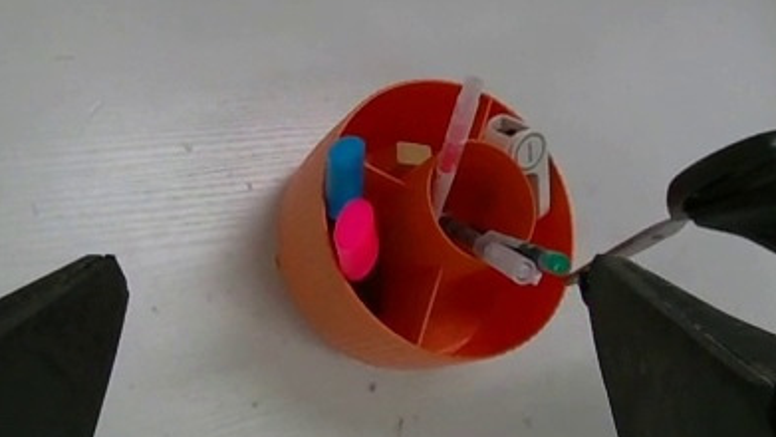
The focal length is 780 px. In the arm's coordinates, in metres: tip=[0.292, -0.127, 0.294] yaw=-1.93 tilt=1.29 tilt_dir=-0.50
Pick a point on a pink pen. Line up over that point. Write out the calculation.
Pink pen: pixel (354, 225)
Going straight down, the gripper lands at: (134, 403)
Gap right in the picture ≈ 0.071 m
Gap up in the picture ≈ 0.069 m
Picture right, in the arm's axes = (cos(yaw), sin(yaw)) = (cos(-1.93), sin(-1.93)) = (-0.352, -0.936)
Picture up, in the arm's axes = (-sin(yaw), cos(yaw)) = (0.936, -0.352)
Move = gap right × picture right + gap up × picture up = 0.071 × (-0.352, -0.936) + 0.069 × (0.936, -0.352) = (0.040, -0.091) m
New position = tip + move = (0.292, -0.127) + (0.040, -0.091) = (0.332, -0.218) m
Distance to move = √(0.040² + (-0.091)²) = 0.099 m
Lined up before moving (within 0.02 m)? 0.099 ≥ 0.02, so no
